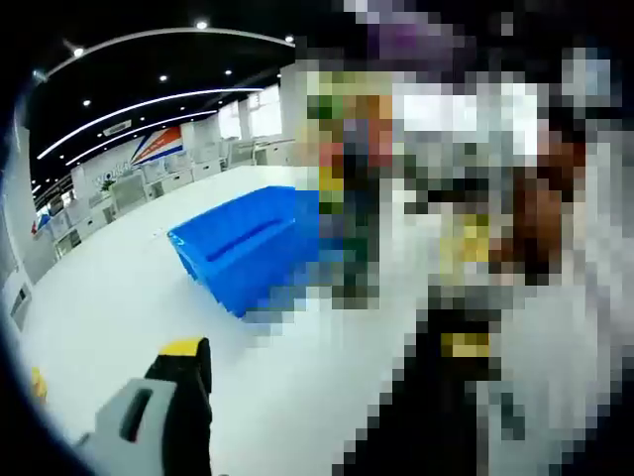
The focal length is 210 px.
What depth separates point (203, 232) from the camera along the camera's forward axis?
293 mm

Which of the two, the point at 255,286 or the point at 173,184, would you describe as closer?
the point at 255,286

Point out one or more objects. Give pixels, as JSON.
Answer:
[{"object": "white table", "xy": [119, 298]}, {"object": "blue box", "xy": [243, 248]}]

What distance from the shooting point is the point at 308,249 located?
0.288 meters

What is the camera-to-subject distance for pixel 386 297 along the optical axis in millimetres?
228

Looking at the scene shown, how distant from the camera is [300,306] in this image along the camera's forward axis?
0.737 ft

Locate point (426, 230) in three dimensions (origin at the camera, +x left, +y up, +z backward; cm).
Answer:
(-19.1, 2.1, -35.4)

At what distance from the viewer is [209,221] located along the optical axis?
0.984 ft

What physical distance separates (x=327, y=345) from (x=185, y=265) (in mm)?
229

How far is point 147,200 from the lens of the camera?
160.5cm

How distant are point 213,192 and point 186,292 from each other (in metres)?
0.558

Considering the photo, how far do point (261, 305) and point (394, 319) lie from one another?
0.149 metres

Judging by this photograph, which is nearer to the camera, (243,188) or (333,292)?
(333,292)

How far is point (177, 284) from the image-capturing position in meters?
0.258

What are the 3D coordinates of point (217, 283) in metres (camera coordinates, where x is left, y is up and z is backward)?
(0.097, -0.038, -0.171)

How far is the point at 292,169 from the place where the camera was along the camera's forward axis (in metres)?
0.911

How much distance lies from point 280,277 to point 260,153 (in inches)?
116.01
